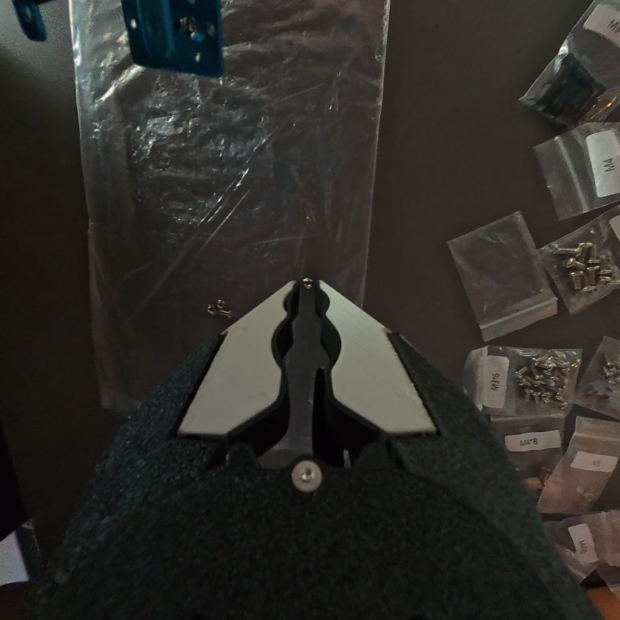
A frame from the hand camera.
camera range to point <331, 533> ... 0.044 m.
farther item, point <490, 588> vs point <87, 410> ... Point <87, 410>.
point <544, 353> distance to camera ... 0.145 m.
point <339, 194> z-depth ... 0.147 m.
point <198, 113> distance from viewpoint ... 0.149 m.
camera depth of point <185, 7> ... 0.083 m.
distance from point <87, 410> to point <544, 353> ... 0.294 m.
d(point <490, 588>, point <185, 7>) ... 0.160 m.
